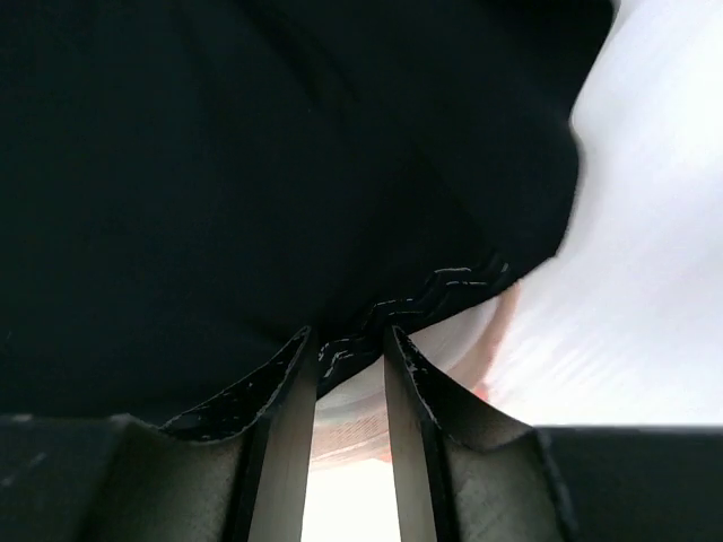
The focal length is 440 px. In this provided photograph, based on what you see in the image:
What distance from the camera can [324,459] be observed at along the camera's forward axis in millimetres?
171

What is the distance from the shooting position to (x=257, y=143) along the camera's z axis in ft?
0.429

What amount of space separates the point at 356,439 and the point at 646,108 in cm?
14.3

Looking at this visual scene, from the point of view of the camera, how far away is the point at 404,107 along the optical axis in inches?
4.96

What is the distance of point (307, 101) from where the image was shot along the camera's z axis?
127mm

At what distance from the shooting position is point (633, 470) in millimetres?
32

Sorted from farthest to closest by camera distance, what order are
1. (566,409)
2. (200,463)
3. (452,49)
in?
(566,409) → (452,49) → (200,463)

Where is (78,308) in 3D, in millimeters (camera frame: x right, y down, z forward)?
(-97, 12, 150)

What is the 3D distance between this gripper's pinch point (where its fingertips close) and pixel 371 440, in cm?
4.7

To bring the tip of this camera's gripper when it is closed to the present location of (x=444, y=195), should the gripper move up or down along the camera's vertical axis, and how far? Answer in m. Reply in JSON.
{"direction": "up", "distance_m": 0.044}

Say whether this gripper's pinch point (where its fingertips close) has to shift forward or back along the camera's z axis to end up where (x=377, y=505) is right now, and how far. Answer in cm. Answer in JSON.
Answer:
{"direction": "forward", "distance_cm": 3.5}

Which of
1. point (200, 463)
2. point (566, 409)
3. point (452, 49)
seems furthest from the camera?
point (566, 409)

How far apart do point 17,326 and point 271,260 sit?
94 mm

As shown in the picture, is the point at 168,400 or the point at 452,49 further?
the point at 168,400

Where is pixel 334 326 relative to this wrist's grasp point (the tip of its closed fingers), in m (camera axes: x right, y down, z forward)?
(-0.005, -0.003, 0.000)

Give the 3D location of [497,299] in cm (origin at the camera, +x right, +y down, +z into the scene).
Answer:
(4.5, 0.8, 14.7)

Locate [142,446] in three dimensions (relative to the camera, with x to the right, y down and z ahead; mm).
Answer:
(-17, 13, 33)

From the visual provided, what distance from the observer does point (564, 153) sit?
128mm

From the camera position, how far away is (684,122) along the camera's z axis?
12.4 cm

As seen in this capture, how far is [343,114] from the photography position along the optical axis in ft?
0.418

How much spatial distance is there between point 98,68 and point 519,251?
0.136 meters

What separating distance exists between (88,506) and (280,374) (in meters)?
0.069

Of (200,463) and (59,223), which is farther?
(59,223)

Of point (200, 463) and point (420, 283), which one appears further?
point (420, 283)

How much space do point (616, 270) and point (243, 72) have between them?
0.419 ft

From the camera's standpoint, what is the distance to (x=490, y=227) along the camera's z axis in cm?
13.6

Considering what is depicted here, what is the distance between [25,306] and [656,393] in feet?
0.717
